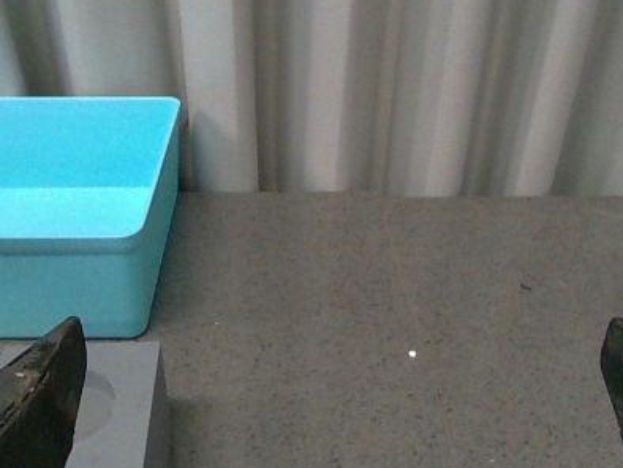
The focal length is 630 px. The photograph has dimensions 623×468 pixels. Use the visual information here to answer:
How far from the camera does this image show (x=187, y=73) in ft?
1.987

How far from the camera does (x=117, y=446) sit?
306 millimetres

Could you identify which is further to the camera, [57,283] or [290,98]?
[290,98]

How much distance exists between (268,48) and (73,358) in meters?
0.550

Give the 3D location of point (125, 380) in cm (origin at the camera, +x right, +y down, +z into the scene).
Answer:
(-10.0, 7.9, 33.9)

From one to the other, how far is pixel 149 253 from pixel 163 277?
0.258 feet

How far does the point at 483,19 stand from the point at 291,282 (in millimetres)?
296

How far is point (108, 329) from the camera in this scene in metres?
0.462

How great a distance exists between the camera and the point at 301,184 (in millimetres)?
689

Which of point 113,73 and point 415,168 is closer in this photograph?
point 113,73

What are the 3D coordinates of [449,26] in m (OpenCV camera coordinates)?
(0.128, -0.193, 0.579)

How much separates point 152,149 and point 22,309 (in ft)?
0.778

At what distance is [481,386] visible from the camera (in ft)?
1.485

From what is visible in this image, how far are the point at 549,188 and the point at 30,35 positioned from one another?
56.2 centimetres

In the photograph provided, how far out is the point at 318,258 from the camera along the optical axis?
22.48 inches

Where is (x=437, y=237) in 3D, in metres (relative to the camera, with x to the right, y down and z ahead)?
(0.119, 0.003, 0.607)

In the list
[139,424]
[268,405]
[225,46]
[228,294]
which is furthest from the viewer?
[225,46]

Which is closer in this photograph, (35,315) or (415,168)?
(35,315)

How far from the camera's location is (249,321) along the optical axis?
19.58 inches

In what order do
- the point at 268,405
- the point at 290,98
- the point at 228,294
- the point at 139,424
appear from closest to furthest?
the point at 139,424
the point at 268,405
the point at 228,294
the point at 290,98

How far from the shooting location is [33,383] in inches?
3.16

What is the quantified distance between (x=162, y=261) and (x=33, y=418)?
18.30 inches

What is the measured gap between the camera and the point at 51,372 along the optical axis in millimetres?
84
